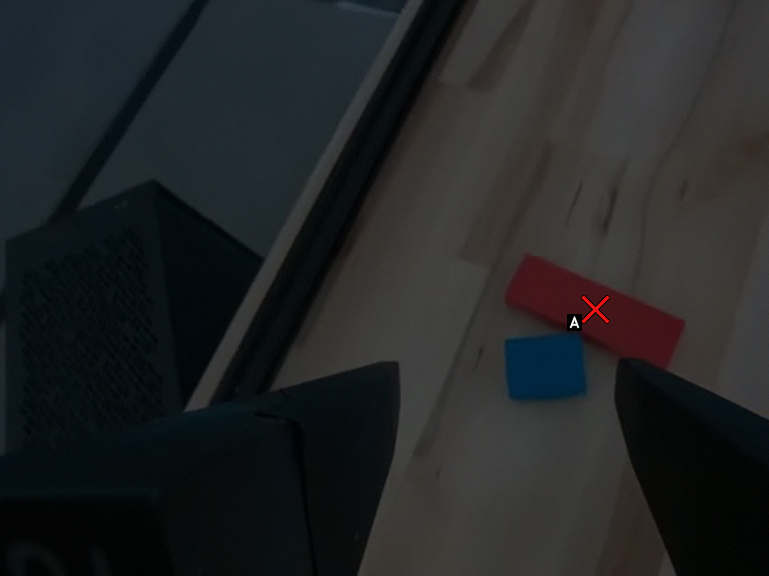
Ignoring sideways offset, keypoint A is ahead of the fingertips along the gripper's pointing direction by 15.6 cm.
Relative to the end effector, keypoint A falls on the right.
